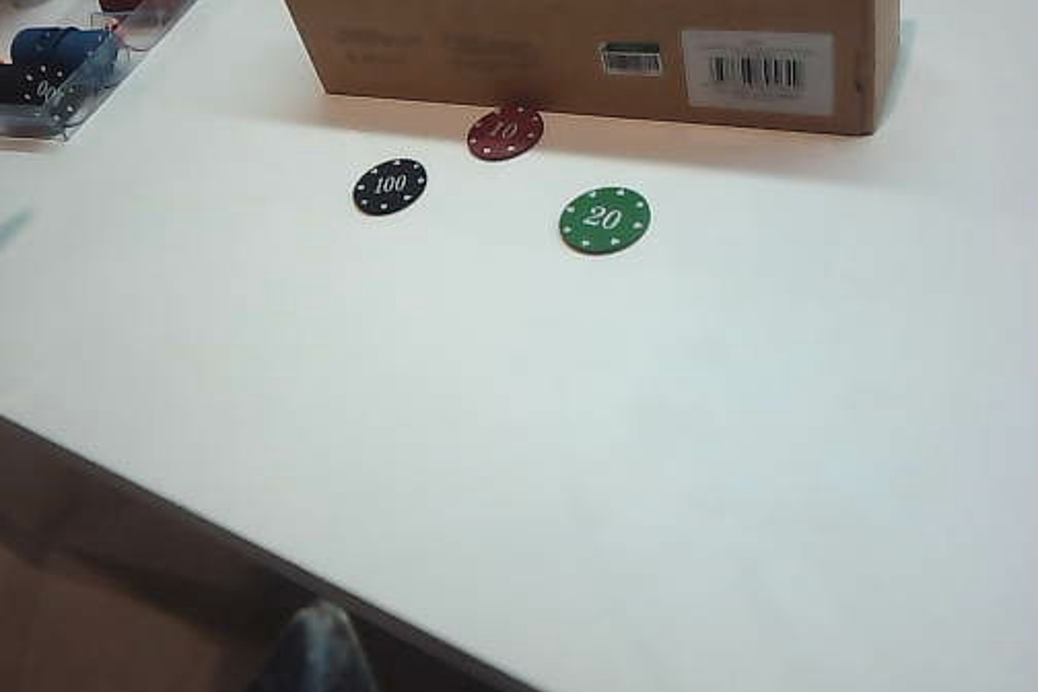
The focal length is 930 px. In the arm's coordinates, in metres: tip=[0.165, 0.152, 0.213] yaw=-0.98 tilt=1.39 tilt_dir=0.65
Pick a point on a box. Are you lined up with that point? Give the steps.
Box: pixel (602, 15)
Spot straight below the gripper: below the picture
Gap right in the picture ≈ 0.049 m
Gap up in the picture ≈ 0.330 m
Picture right, in the arm's axes = (cos(yaw), sin(yaw)) = (cos(-0.98), sin(-0.98)) = (0.557, -0.830)
Picture up, in the arm's axes = (-sin(yaw), cos(yaw)) = (0.830, 0.557)
Move = gap right × picture right + gap up × picture up = 0.049 × (0.557, -0.830) + 0.330 × (0.830, 0.557) = (0.301, 0.143) m
Target = tip + move = (0.165, 0.152) + (0.301, 0.143) = (0.466, 0.295) m
Distance to move = √(0.301² + 0.143²) = 0.333 m
Lined up (within 0.02 m)? 0.333 ≥ 0.02, so no
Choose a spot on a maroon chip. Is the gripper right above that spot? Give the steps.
Maroon chip: pixel (503, 132)
Spot straight below the gripper: below the picture
Gap right in the picture ≈ -0.008 m
Gap up in the picture ≈ 0.339 m
Picture right, in the arm's axes = (cos(yaw), sin(yaw)) = (cos(-0.98), sin(-0.98)) = (0.557, -0.830)
Picture up, in the arm's axes = (-sin(yaw), cos(yaw)) = (0.830, 0.557)
Move = gap right × picture right + gap up × picture up = -0.008 × (0.557, -0.830) + 0.339 × (0.830, 0.557) = (0.277, 0.195) m
Target = tip + move = (0.165, 0.152) + (0.277, 0.195) = (0.442, 0.347) m
Distance to move = √(0.277² + 0.195²) = 0.339 m
Lined up (within 0.02 m)? 0.339 ≥ 0.02, so no
